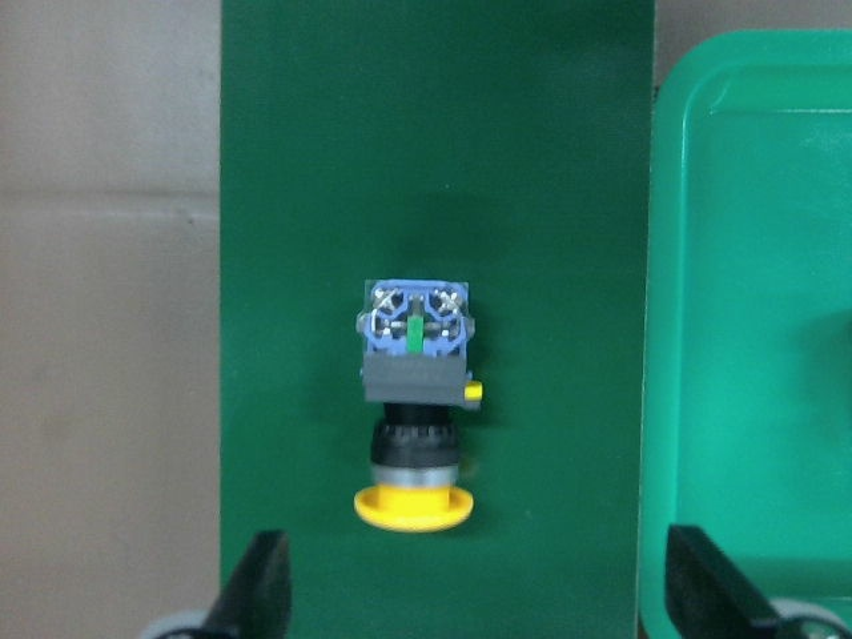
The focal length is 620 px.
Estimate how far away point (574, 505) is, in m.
0.211
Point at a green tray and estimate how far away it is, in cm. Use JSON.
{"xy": [747, 445], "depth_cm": 27.4}
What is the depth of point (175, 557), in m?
0.299
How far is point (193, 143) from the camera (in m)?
0.288
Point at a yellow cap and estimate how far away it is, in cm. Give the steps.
Pixel: (397, 509)
Edge pixels: (355, 507), (470, 510)
Span in pixels = √((470 - 355)² + (510 - 507)²) = 115 px
Actual span ≈ 3.7 cm
Distance = focal length × actual span / span in pixels = 620 × 3.7 / 115 = 19.9 cm
